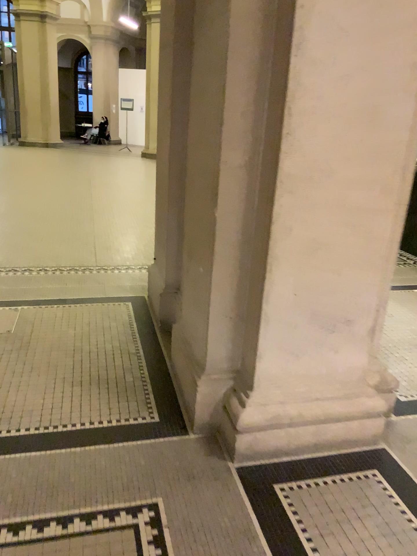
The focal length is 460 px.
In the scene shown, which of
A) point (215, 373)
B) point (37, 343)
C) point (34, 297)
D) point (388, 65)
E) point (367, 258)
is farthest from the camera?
point (34, 297)

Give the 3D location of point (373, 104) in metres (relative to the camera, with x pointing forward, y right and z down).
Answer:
(1.67, 0.60, -0.61)

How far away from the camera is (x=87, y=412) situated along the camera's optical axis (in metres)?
2.19

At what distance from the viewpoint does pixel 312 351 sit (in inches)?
77.6

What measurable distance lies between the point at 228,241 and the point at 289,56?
2.34 ft

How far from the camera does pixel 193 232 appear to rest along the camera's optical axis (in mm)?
2195

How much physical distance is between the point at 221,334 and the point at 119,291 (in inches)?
72.6

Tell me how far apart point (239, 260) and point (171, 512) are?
0.99 metres

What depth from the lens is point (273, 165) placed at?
1696 mm

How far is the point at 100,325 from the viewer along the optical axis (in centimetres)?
309

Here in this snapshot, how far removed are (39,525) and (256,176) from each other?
1.49 metres

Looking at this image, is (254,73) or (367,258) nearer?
(254,73)

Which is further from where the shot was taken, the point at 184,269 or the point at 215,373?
the point at 184,269

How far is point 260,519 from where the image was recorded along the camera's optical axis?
5.50 ft

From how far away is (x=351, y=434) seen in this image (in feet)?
6.79

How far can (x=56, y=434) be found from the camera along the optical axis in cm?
204

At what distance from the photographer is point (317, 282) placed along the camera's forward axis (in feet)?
6.12

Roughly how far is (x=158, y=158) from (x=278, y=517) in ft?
7.49

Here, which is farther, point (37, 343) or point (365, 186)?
point (37, 343)

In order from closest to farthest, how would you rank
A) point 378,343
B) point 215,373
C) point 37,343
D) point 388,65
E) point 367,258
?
point 388,65 < point 367,258 < point 215,373 < point 37,343 < point 378,343

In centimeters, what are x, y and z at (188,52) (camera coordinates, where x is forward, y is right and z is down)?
(261, -11, -124)

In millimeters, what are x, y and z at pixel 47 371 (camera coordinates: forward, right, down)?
(2521, -872, 543)

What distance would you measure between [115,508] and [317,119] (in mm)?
1574
